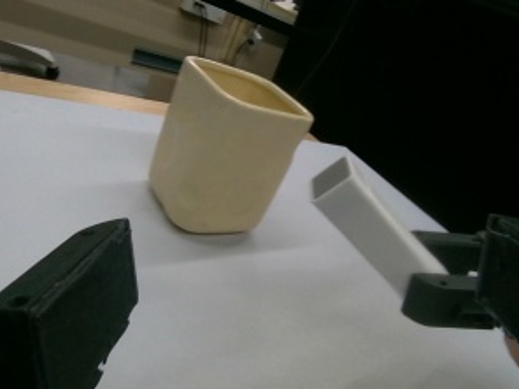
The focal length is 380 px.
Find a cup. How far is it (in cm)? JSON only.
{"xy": [237, 123], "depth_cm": 23.6}
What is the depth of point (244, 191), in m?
0.275
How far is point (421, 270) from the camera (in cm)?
16.2
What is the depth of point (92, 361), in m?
0.072
